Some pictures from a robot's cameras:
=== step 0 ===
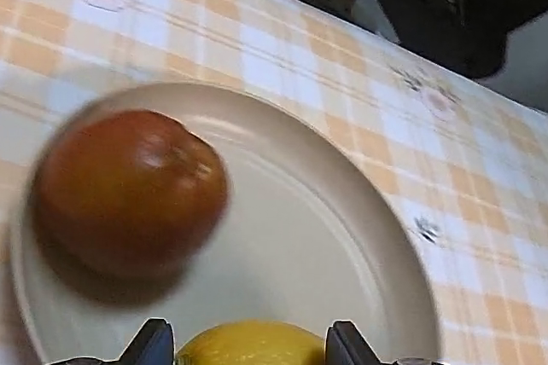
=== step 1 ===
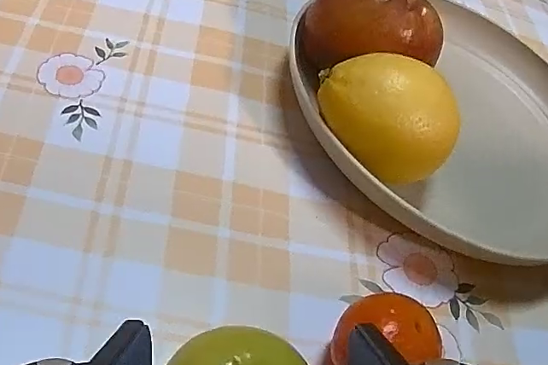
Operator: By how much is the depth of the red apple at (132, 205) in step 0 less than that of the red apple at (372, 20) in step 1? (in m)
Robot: 0.074
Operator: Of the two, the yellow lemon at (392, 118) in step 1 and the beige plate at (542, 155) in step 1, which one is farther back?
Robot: beige plate
